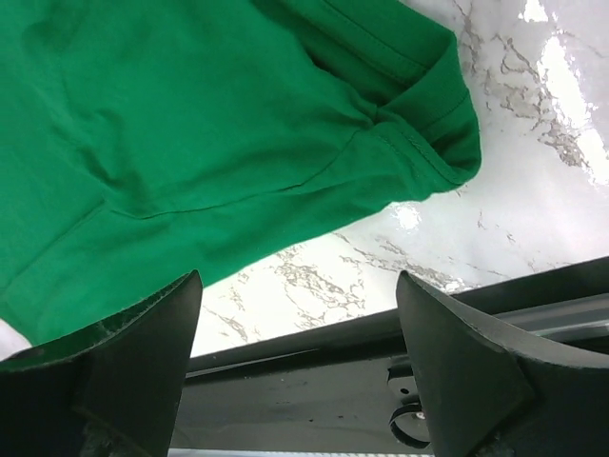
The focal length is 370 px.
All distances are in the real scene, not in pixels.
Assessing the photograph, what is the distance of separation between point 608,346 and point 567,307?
0.081 ft

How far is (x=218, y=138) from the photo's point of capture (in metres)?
0.208

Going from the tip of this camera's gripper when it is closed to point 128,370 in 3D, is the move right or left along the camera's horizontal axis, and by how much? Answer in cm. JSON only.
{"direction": "left", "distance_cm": 3.9}

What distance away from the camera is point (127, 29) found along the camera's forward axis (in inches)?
7.24

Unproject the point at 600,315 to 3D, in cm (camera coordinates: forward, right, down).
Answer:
(18.7, 15.2, 4.4)

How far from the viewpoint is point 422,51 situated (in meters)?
0.148

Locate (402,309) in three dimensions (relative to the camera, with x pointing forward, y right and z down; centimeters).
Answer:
(14.1, 3.8, 3.0)

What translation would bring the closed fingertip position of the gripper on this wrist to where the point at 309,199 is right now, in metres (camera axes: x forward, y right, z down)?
(0.058, 0.006, -0.037)

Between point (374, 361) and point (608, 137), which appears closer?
point (608, 137)

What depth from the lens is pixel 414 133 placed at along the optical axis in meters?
0.149

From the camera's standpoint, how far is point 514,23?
13.7 centimetres

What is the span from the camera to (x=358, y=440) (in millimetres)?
336

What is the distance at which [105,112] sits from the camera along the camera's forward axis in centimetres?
22.3

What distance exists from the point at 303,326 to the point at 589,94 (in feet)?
0.716

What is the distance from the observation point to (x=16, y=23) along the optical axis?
218 mm

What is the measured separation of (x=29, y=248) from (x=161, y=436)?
0.358 metres

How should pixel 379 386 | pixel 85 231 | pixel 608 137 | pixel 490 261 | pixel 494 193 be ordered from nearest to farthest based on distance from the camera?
pixel 608 137
pixel 494 193
pixel 490 261
pixel 379 386
pixel 85 231

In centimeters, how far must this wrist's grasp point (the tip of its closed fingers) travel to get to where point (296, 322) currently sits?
14.2

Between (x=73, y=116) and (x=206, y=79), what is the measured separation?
10.4cm

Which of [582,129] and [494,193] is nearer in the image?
[582,129]

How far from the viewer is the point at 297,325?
284 millimetres

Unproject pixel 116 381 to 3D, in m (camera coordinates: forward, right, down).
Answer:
(0.081, -0.041, 0.033)

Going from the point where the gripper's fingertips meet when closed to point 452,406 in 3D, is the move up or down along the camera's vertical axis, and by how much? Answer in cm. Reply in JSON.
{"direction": "down", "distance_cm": 2.5}

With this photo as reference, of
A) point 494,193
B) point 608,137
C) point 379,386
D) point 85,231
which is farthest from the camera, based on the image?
point 85,231

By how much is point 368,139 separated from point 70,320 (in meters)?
0.426

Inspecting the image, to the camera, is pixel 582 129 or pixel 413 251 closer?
pixel 582 129

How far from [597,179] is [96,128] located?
269mm
